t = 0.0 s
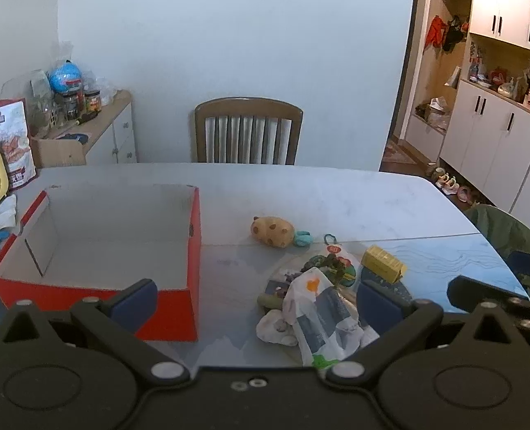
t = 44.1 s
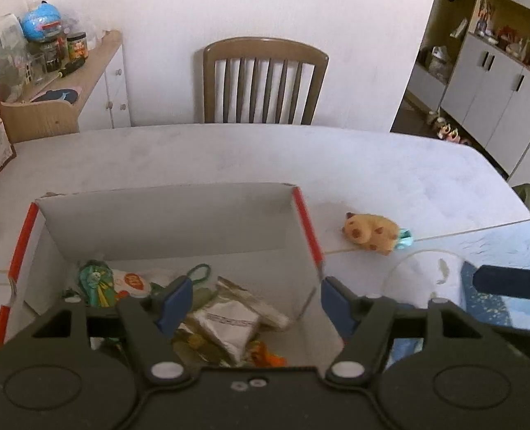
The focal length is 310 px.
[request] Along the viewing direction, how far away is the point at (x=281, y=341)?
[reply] 11.8 in or so.
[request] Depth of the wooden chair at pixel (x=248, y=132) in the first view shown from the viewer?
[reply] Its depth is about 51.4 in.
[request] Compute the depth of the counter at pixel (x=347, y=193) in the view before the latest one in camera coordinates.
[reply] Around 27.6 in.
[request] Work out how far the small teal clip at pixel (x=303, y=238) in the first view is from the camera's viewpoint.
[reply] 20.8 in, roughly.
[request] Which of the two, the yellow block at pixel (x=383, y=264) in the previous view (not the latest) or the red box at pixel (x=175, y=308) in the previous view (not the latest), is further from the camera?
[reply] The yellow block is more distant.
